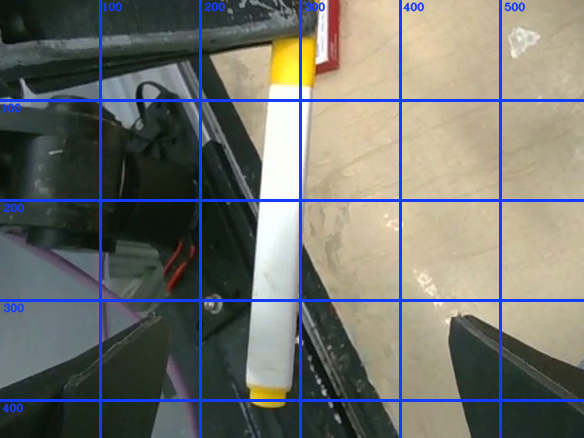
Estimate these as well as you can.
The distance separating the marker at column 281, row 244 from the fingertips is 24 mm.
